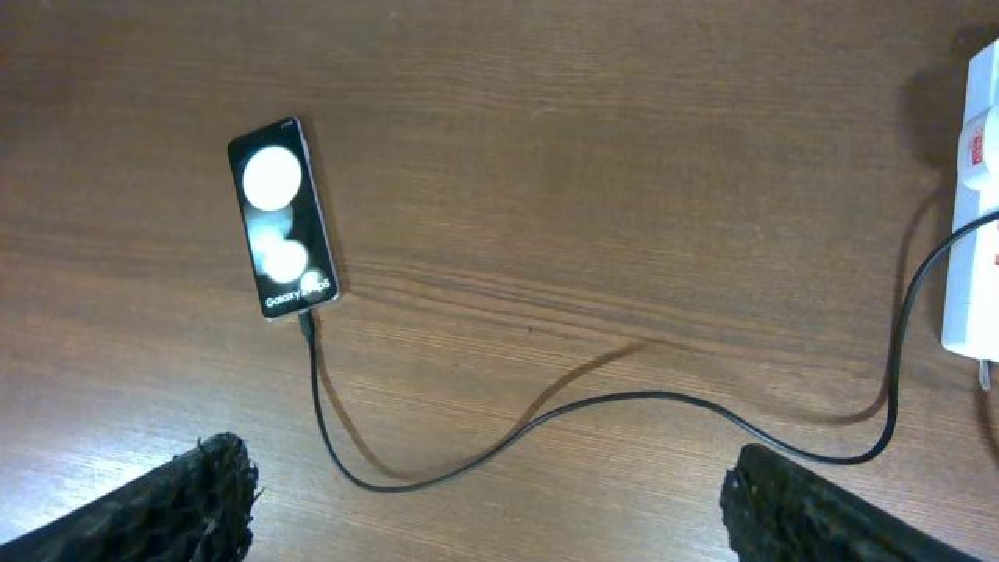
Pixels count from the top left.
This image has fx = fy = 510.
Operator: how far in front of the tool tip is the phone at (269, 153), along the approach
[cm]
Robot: 36.9 cm
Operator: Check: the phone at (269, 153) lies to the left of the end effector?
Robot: Yes
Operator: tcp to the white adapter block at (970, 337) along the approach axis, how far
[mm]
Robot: 198 mm
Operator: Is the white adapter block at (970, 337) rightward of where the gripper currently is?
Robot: Yes
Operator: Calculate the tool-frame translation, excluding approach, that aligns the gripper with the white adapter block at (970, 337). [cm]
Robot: 29.3 cm right, then 9.1 cm down
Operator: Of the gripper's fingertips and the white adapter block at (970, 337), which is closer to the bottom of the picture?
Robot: The gripper's fingertips
